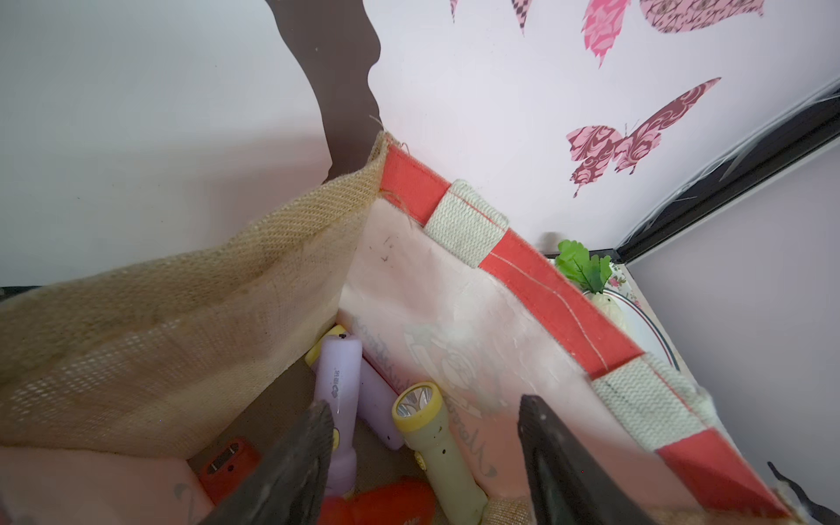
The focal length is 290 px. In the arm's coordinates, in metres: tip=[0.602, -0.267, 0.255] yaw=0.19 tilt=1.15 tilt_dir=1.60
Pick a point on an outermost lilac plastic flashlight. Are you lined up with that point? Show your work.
Outermost lilac plastic flashlight: pixel (339, 363)
Where the gripper would land if lowered vertically: (346, 461)
Gap right in the image ~ -0.018 m
Gap up in the image ~ 0.067 m
Image right, in the arm's axes = (cos(yaw), sin(yaw)) = (cos(0.19), sin(0.19)) = (0.982, 0.189)
Image up, in the arm's axes = (-sin(yaw), cos(yaw)) = (-0.189, 0.982)
Move = gap right * image right + gap up * image up = -0.018 * (0.982, 0.189) + 0.067 * (-0.189, 0.982) = (-0.030, 0.062) m
Goal = tip + move = (0.602, -0.267) + (-0.030, 0.062) = (0.572, -0.205) m
Distance to move = sqrt((-0.030)**2 + 0.062**2) = 0.069 m
Lined up (within 0.02 m)? 0.069 >= 0.02, so no
